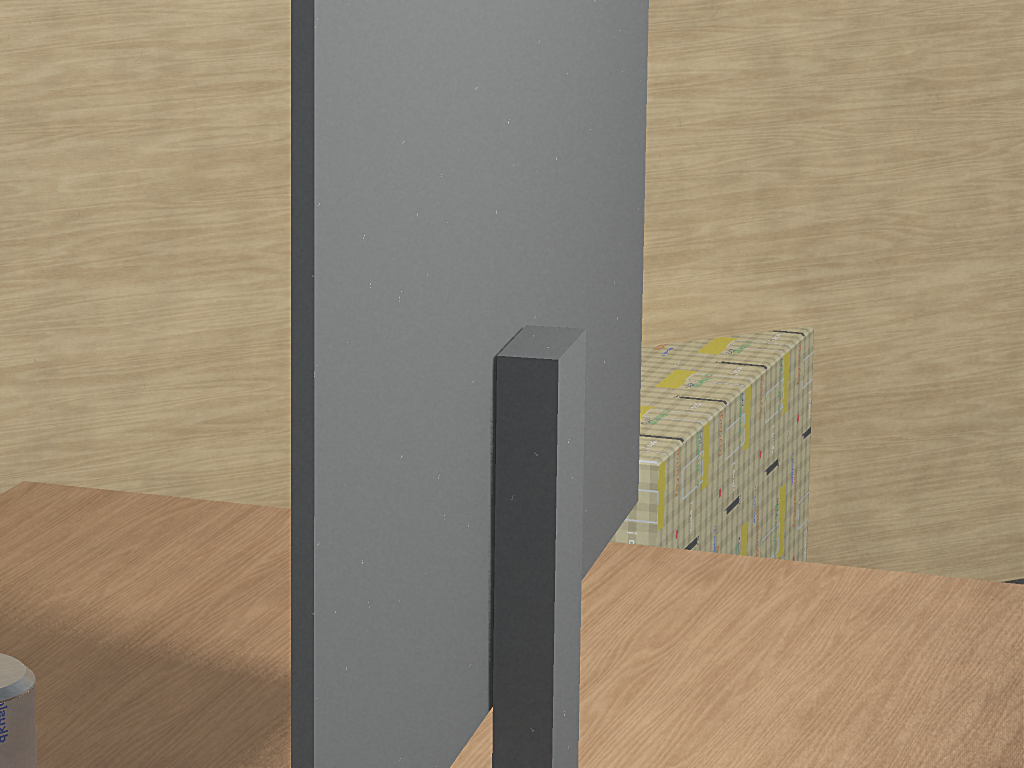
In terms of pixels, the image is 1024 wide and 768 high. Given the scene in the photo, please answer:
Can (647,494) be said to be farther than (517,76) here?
Yes

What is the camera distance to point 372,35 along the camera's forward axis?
1384 millimetres

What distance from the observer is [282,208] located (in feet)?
14.659

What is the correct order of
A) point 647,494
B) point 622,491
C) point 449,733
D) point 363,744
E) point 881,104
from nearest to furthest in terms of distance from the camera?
point 363,744, point 449,733, point 622,491, point 647,494, point 881,104

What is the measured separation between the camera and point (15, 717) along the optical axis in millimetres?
1737

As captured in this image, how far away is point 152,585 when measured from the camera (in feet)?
7.407

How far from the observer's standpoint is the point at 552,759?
5.397 ft

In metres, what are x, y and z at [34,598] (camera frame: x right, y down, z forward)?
(-0.263, 0.118, 2.231)

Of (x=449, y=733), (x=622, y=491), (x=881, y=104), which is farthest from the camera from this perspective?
(x=881, y=104)

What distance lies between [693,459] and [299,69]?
10.127ft

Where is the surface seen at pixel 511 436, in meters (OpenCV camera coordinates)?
(0.000, 0.021, 1.616)

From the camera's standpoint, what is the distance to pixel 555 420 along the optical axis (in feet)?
5.282

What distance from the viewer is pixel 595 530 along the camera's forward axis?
1.851 m

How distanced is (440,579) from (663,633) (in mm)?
654

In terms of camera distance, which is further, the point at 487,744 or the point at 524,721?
the point at 487,744

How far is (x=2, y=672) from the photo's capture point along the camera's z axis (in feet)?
5.752

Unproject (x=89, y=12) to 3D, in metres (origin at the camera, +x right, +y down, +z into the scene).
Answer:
(-0.449, -0.395, 4.300)

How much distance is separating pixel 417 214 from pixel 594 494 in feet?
1.310

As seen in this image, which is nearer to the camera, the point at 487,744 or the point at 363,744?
the point at 363,744

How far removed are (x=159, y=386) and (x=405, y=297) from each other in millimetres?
3004

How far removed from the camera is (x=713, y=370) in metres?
4.641

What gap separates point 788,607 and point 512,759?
60.5 cm

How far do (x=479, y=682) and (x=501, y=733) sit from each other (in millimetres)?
33
